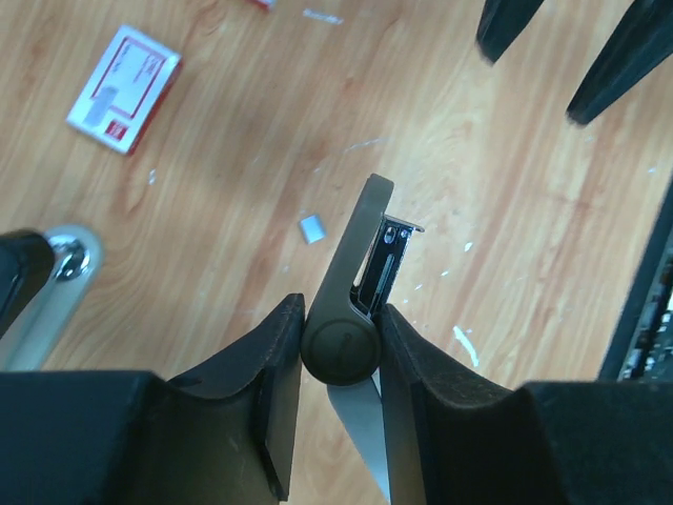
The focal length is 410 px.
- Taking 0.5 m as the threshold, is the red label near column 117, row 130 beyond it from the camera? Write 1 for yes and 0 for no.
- 0
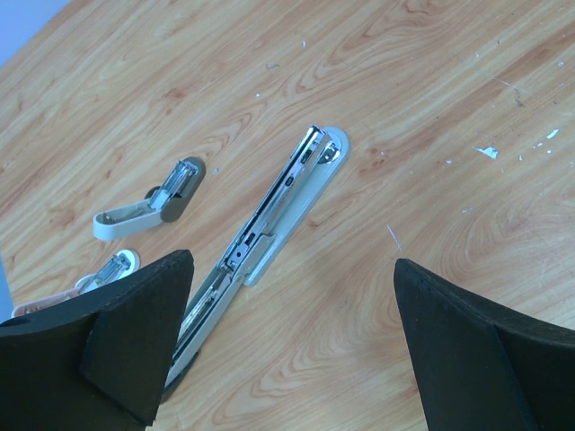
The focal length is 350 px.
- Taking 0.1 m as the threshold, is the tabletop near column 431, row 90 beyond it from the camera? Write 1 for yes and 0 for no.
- 1
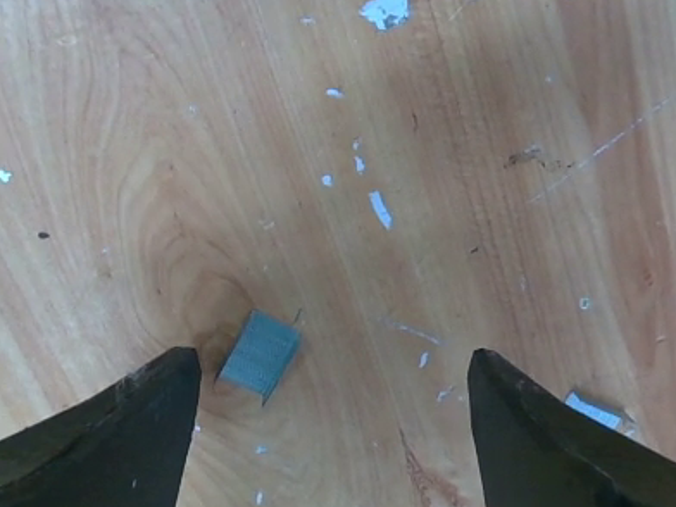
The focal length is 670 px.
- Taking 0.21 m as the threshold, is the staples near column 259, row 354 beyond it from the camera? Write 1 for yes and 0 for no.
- 0
